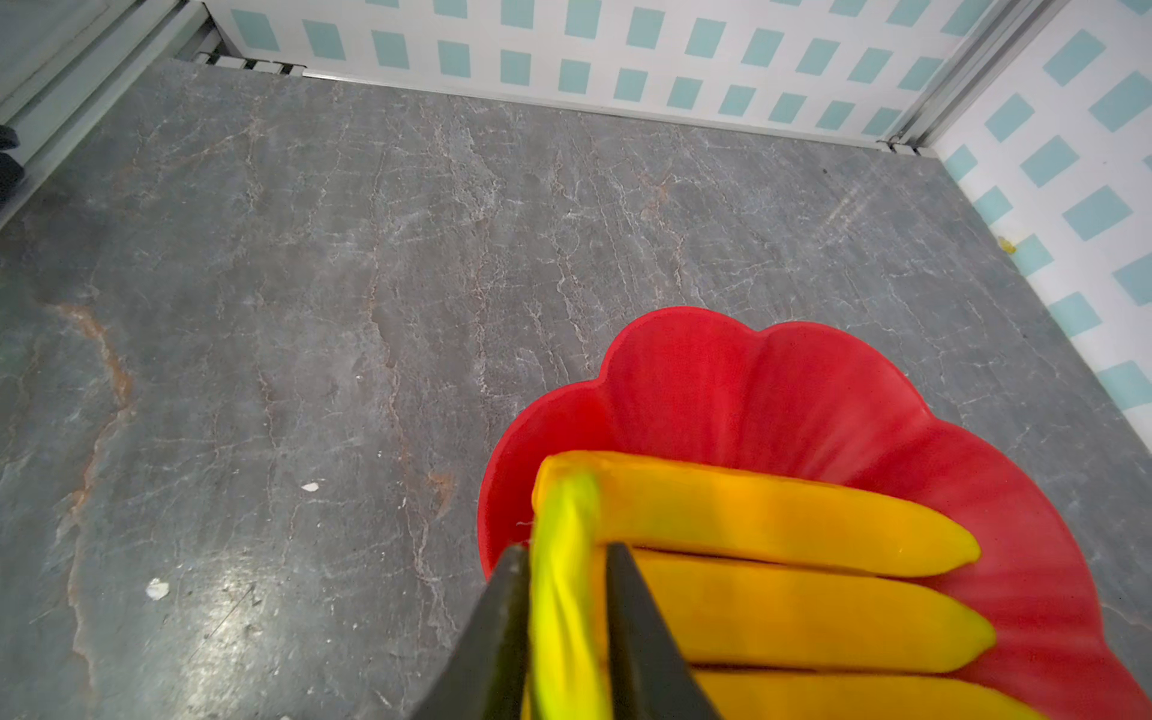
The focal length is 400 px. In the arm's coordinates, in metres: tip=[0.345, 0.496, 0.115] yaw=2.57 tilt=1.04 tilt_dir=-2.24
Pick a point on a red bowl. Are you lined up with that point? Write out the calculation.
Red bowl: pixel (789, 401)
Where the gripper would land, going straight down: (561, 574)
Error right in the picture ≈ 0.133 m
Error up in the picture ≈ 0.080 m
Picture right, in the arm's axes = (cos(yaw), sin(yaw)) = (cos(2.57), sin(2.57)) = (-0.841, 0.541)
Picture up, in the arm's axes = (-sin(yaw), cos(yaw)) = (-0.541, -0.841)
Move = error right · picture right + error up · picture up = 0.133 · (-0.841, 0.541) + 0.080 · (-0.541, -0.841) = (-0.155, 0.005) m
Goal = tip + move = (0.345, 0.496) + (-0.155, 0.005) = (0.190, 0.501) m
Length of the move = √((-0.155)² + 0.005²) = 0.155 m
Lined up (within 0.02 m)? 0.155 ≥ 0.02, so no
